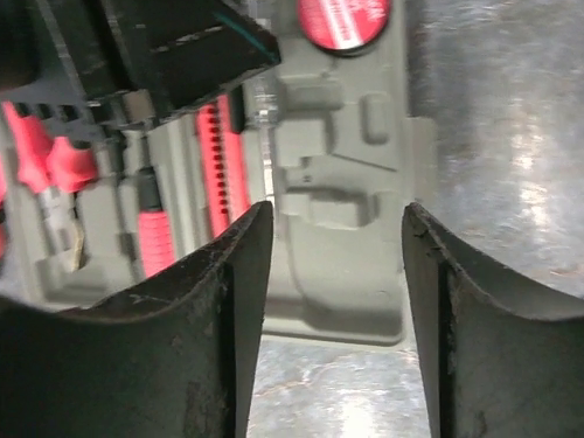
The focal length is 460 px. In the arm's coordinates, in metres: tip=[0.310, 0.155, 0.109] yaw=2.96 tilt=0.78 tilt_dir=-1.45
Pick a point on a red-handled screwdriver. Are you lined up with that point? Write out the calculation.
Red-handled screwdriver: at (153, 227)
Where the gripper would land if it went straight down: (384, 169)
Offset right in the picture ≈ -0.132 m
Offset up in the picture ≈ -0.036 m
Picture right, in the arm's axes = (cos(yaw), sin(yaw)) = (cos(2.96), sin(2.96)) = (-0.984, 0.181)
Picture up, in the arm's axes = (-sin(yaw), cos(yaw)) = (-0.181, -0.984)
Move = offset right * picture right + offset up * picture up = -0.132 * (-0.984, 0.181) + (-0.036) * (-0.181, -0.984) = (0.136, 0.012) m
Goal = tip + move = (0.310, 0.155) + (0.136, 0.012) = (0.446, 0.167) m
Length of the move = sqrt(0.136^2 + 0.012^2) = 0.137 m
Lined up (within 0.02 m)? 0.137 >= 0.02, so no
